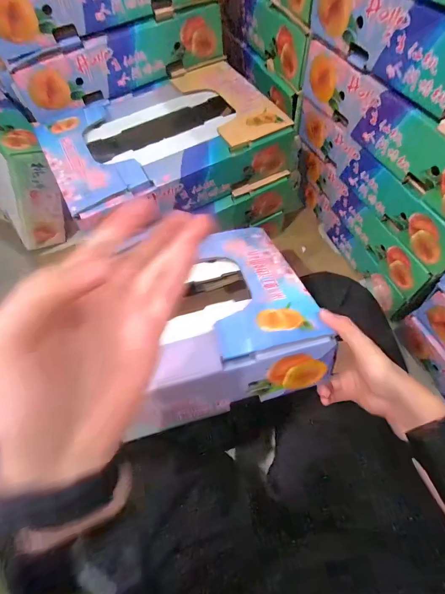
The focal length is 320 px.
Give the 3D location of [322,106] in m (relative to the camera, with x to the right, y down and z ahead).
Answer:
(0.176, -0.334, 0.567)

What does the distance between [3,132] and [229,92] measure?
1.510 feet

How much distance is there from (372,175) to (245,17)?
439 mm

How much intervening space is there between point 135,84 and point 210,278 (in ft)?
1.506

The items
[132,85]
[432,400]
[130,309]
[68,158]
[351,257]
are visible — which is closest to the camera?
[130,309]

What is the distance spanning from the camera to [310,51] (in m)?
0.536

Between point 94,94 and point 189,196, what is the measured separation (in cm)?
29.5

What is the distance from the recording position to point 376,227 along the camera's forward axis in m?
0.597

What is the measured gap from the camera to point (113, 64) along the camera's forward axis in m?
0.592

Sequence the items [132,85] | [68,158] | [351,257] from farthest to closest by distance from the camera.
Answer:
[351,257], [132,85], [68,158]

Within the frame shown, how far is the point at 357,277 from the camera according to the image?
716mm

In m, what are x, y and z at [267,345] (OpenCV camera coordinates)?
(0.049, 0.052, 0.350)

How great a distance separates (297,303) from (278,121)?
349mm

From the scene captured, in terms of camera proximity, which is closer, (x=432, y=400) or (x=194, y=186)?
(x=432, y=400)

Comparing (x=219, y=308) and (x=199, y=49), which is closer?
(x=219, y=308)

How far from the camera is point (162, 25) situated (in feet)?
1.918

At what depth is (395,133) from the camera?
45.8 centimetres

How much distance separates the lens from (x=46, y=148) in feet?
1.843

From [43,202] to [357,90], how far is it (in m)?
0.653

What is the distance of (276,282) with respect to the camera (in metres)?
0.423

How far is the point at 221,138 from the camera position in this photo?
0.529 metres

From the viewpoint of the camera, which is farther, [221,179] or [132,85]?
[132,85]

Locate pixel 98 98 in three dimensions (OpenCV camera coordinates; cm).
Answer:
(-24.4, -39.0, 63.5)
